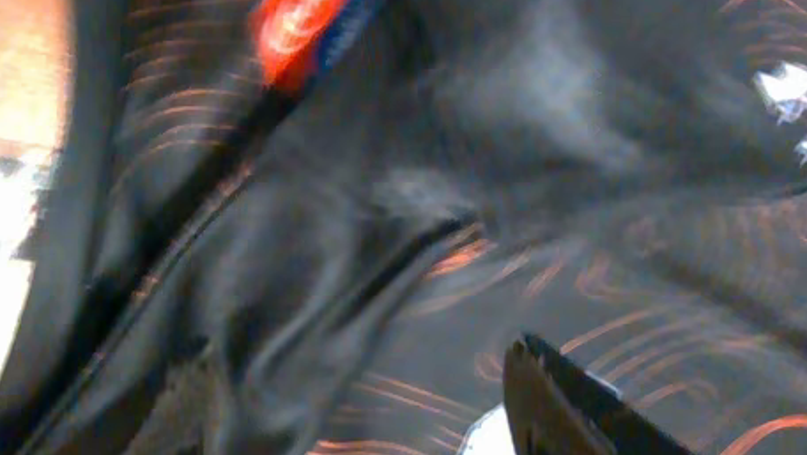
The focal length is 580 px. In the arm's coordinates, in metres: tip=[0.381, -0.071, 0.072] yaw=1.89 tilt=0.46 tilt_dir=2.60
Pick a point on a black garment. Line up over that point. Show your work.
Black garment: at (531, 172)
Where the gripper would land: (263, 232)
Error right in the image ≈ 0.093 m
Error up in the image ≈ 0.014 m
Image right, in the arm's axes = (cos(yaw), sin(yaw)) = (cos(1.89), sin(1.89)) = (-0.314, 0.949)
Image up, in the arm's axes = (-sin(yaw), cos(yaw)) = (-0.949, -0.314)
Move = error right × image right + error up × image up = 0.093 × (-0.314, 0.949) + 0.014 × (-0.949, -0.314) = (-0.042, 0.084) m
Target = tip + move = (0.381, -0.071) + (-0.042, 0.084) = (0.339, 0.013) m
Length of the move = √((-0.042)² + 0.084²) = 0.094 m
Already lined up (within 0.02 m)? 0.094 ≥ 0.02, so no
